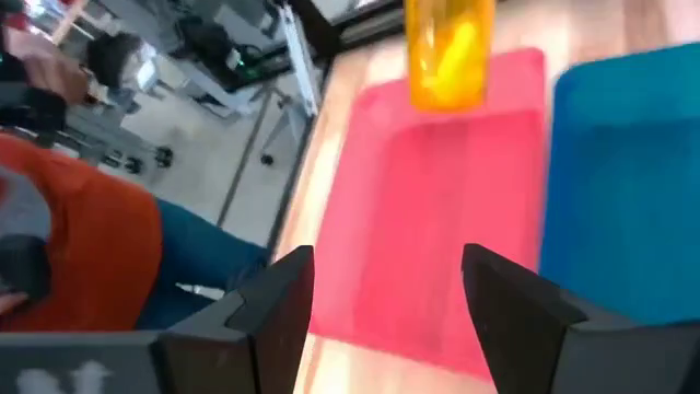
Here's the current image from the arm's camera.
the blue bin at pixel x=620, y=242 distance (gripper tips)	23.6 centimeters
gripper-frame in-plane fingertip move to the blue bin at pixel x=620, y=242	18.5 centimeters right, then 6.2 centimeters down
